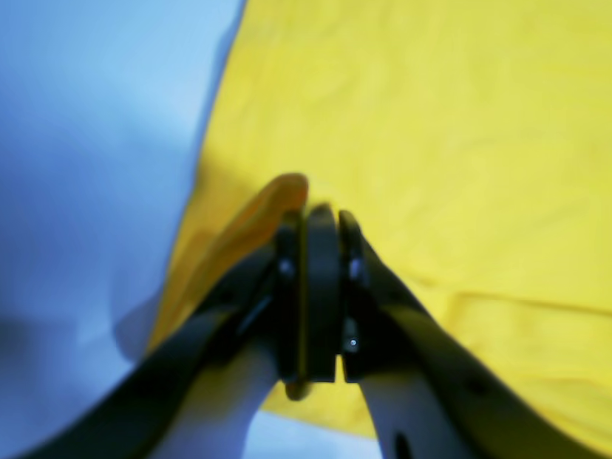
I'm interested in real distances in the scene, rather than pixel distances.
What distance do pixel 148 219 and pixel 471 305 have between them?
15.5 cm

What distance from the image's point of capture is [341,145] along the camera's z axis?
196 millimetres

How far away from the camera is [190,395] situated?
0.198 ft

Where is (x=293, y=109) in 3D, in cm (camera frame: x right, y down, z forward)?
(-0.6, -5.8, 19.6)

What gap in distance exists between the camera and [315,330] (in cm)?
9.3

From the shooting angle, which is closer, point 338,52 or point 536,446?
point 536,446

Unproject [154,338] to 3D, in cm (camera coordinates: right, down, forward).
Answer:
(-6.4, 4.6, 16.8)

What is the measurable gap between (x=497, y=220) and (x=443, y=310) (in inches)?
2.11

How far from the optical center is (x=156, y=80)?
0.613 ft

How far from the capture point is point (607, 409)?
0.198 meters

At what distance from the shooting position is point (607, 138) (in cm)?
21.7

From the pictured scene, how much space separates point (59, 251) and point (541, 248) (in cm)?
22.5

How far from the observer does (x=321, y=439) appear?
0.172 meters

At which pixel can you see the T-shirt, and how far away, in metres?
(497,117), 0.210 metres

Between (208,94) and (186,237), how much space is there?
68mm

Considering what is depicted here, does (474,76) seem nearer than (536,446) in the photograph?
No

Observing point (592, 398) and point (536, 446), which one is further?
point (592, 398)

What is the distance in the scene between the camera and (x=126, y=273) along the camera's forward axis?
17.1 cm
